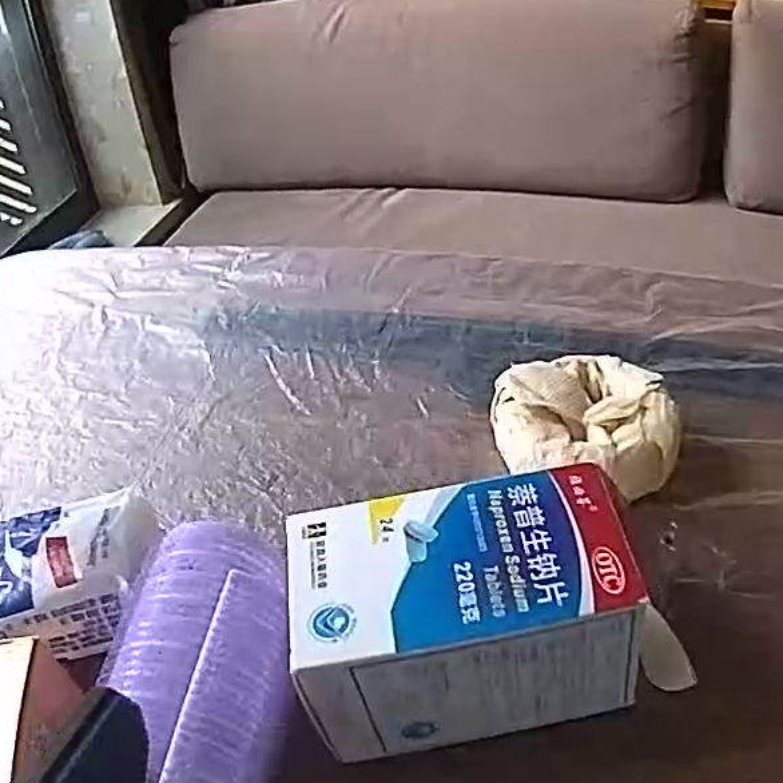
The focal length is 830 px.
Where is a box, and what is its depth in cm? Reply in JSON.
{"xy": [479, 609], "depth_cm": 17.1}
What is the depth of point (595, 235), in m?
1.213
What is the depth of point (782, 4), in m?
1.058
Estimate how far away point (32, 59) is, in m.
1.260
